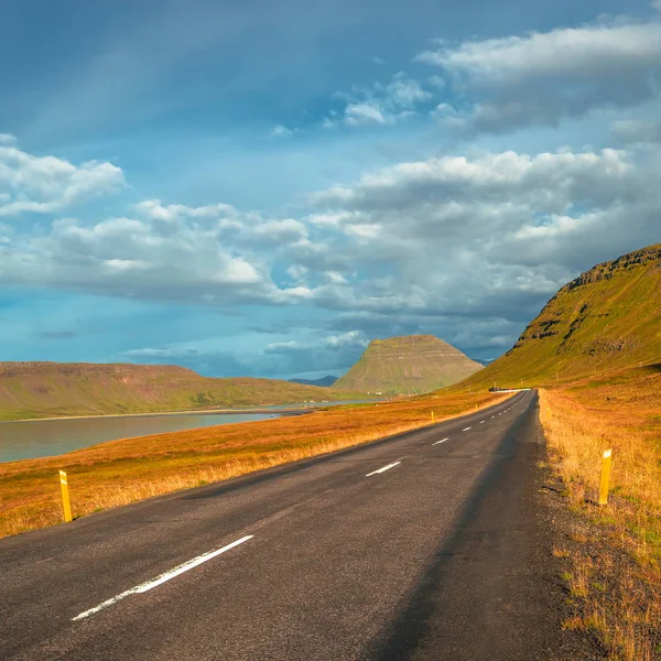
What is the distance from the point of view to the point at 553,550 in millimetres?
8523

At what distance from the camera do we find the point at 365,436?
111ft

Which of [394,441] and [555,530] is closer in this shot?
[555,530]

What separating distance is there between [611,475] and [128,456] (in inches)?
2025

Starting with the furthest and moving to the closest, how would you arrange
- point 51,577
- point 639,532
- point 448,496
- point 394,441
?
1. point 394,441
2. point 448,496
3. point 639,532
4. point 51,577

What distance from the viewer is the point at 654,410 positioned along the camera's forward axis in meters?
51.7

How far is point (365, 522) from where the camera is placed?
1034 centimetres

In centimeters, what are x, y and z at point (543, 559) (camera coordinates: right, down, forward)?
(321, 344, 812)

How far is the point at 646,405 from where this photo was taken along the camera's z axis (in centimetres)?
5894

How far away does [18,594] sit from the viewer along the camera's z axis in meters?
6.96

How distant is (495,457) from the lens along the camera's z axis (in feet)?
68.2

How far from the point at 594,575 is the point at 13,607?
7450 millimetres

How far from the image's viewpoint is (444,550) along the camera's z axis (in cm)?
851

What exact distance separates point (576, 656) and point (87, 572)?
6399 mm

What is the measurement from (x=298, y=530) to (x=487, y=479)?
7.79 metres

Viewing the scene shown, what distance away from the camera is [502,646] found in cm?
528

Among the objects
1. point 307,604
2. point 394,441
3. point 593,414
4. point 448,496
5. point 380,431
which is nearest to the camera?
point 307,604

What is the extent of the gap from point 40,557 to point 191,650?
5.14 metres

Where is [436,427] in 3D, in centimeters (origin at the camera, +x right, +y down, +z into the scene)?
(797, 731, 4050)

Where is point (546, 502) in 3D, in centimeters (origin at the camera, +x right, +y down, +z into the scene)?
(492, 392, 1227)

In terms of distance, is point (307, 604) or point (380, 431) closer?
point (307, 604)

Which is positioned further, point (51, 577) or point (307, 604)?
point (51, 577)

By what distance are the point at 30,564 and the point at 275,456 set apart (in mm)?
18052
